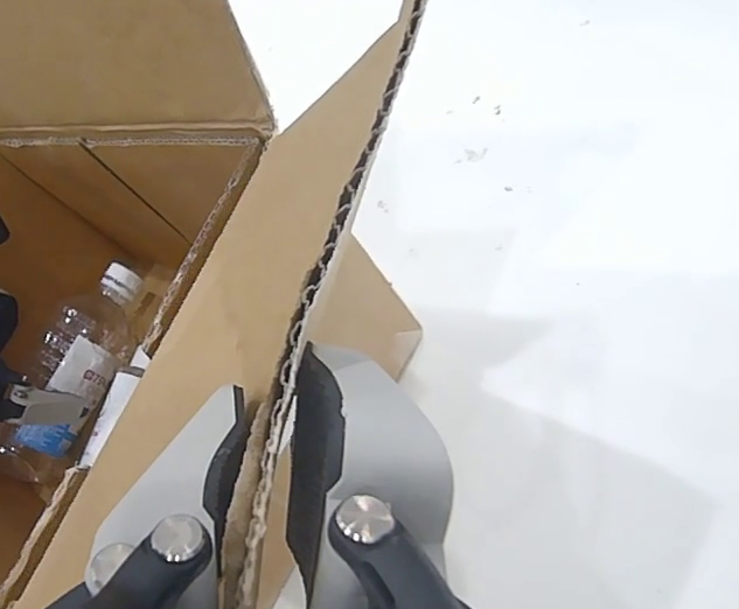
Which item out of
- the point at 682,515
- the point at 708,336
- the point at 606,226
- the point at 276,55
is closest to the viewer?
the point at 682,515

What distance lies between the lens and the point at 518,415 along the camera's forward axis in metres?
0.283

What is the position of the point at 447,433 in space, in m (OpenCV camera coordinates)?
(0.038, 0.067, 0.293)

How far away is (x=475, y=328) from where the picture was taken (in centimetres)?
31.7

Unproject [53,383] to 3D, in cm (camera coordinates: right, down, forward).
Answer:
(-23.4, 5.6, 37.8)

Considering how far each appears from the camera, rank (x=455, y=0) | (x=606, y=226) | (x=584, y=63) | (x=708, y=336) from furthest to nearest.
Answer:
(x=455, y=0) → (x=584, y=63) → (x=606, y=226) → (x=708, y=336)

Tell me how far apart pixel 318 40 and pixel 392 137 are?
0.563 ft

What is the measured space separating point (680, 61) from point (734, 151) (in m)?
0.071

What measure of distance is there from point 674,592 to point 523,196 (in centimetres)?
21.7

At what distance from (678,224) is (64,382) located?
0.390 metres

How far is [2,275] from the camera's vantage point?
0.386 meters

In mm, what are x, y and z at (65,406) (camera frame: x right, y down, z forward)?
(-211, 69, 355)

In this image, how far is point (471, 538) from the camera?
261 millimetres

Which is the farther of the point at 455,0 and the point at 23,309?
the point at 455,0

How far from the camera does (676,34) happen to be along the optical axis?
0.358 metres

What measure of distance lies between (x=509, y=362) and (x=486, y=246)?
7.5 cm

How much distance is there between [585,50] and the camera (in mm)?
382

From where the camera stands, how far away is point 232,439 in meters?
0.102

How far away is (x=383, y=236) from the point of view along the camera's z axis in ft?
1.244

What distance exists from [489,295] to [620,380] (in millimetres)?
83

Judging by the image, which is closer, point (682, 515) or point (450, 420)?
point (682, 515)

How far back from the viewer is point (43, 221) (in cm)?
39.2

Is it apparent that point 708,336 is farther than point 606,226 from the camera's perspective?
No
